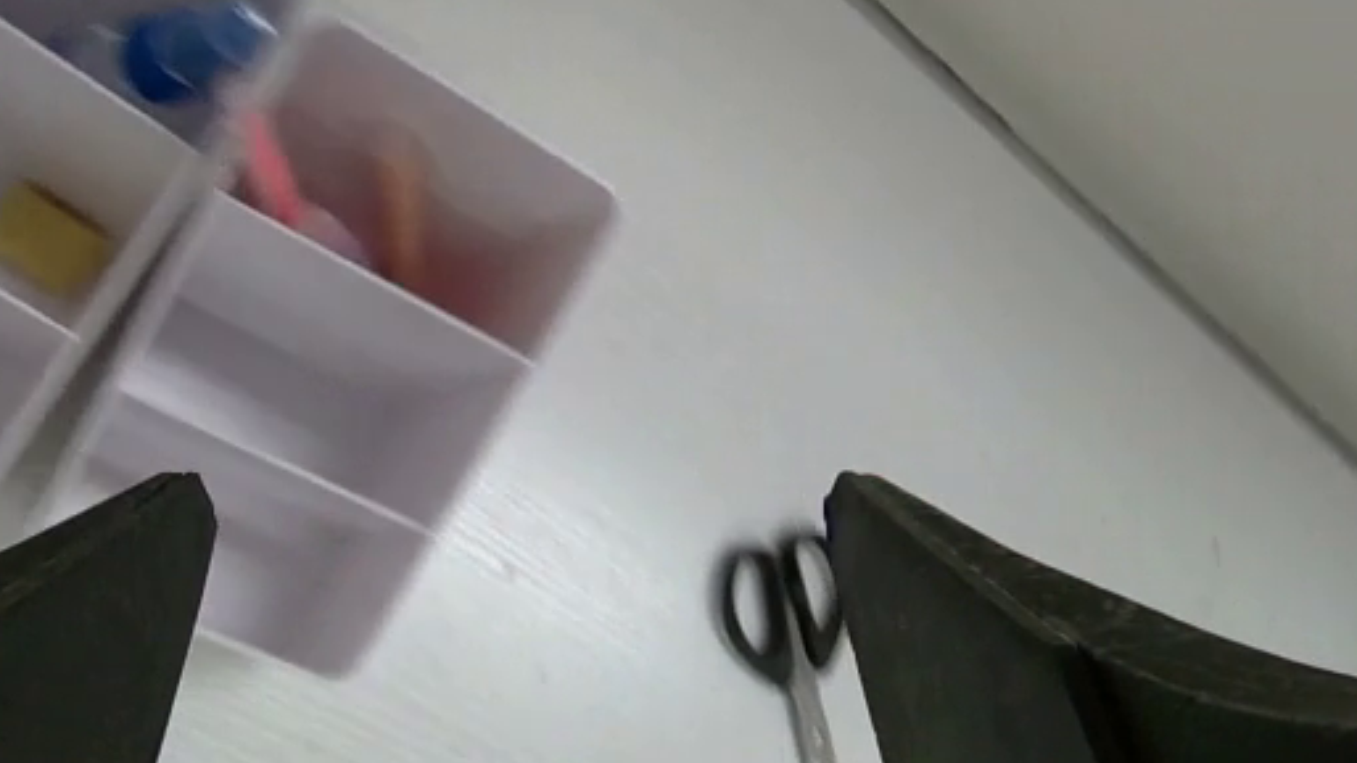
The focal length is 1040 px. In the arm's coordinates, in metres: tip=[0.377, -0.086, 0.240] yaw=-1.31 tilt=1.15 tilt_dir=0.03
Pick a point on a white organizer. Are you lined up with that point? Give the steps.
White organizer: at (331, 399)
Where the gripper would land if lowered straight down: (241, 553)
Offset right in the image ≈ 0.028 m
Offset up in the image ≈ 0.054 m
Image right, in the arm's axes = (cos(yaw), sin(yaw)) = (cos(-1.31), sin(-1.31)) = (0.258, -0.966)
Image up, in the arm's axes = (-sin(yaw), cos(yaw)) = (0.966, 0.258)
Move = offset right × image right + offset up × image up = 0.028 × (0.258, -0.966) + 0.054 × (0.966, 0.258) = (0.059, -0.013) m
Target = tip + move = (0.377, -0.086) + (0.059, -0.013) = (0.436, -0.099) m
Length of the move = √(0.059² + (-0.013)²) = 0.060 m
Lined up (within 0.02 m)? 0.060 ≥ 0.02, so no
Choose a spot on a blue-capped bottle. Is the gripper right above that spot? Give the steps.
Blue-capped bottle: at (167, 62)
Where the gripper would land if lowered straight down: (241, 553)
Offset right in the image ≈ -0.044 m
Offset up in the image ≈ 0.116 m
Image right, in the arm's axes = (cos(yaw), sin(yaw)) = (cos(-1.31), sin(-1.31)) = (0.258, -0.966)
Image up, in the arm's axes = (-sin(yaw), cos(yaw)) = (0.966, 0.258)
Move = offset right × image right + offset up × image up = -0.044 × (0.258, -0.966) + 0.116 × (0.966, 0.258) = (0.101, 0.072) m
Target = tip + move = (0.377, -0.086) + (0.101, 0.072) = (0.478, -0.014) m
Length of the move = √(0.101² + 0.072²) = 0.124 m
Lined up (within 0.02 m)? 0.124 ≥ 0.02, so no
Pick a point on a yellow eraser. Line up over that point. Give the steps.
Yellow eraser: at (33, 233)
Where the gripper would land if lowered straight down: (241, 553)
Offset right in the image ≈ -0.072 m
Offset up in the image ≈ 0.099 m
Image right, in the arm's axes = (cos(yaw), sin(yaw)) = (cos(-1.31), sin(-1.31)) = (0.258, -0.966)
Image up, in the arm's axes = (-sin(yaw), cos(yaw)) = (0.966, 0.258)
Move = offset right × image right + offset up × image up = -0.072 × (0.258, -0.966) + 0.099 × (0.966, 0.258) = (0.077, 0.095) m
Target = tip + move = (0.377, -0.086) + (0.077, 0.095) = (0.454, 0.009) m
Length of the move = √(0.077² + 0.095²) = 0.122 m
Lined up before the move (within 0.02 m)? 0.122 ≥ 0.02, so no
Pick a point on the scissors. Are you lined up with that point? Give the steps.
Scissors: at (795, 642)
Where the gripper would land if lowered straight down: (241, 553)
Offset right in the image ≈ 0.231 m
Offset up in the image ≈ -0.036 m
Image right, in the arm's axes = (cos(yaw), sin(yaw)) = (cos(-1.31), sin(-1.31)) = (0.258, -0.966)
Image up, in the arm's axes = (-sin(yaw), cos(yaw)) = (0.966, 0.258)
Move = offset right × image right + offset up × image up = 0.231 × (0.258, -0.966) + (-0.036) × (0.966, 0.258) = (0.025, -0.232) m
Target = tip + move = (0.377, -0.086) + (0.025, -0.232) = (0.402, -0.318) m
Length of the move = √(0.025² + (-0.232)²) = 0.233 m
Lined up (within 0.02 m)? 0.233 ≥ 0.02, so no
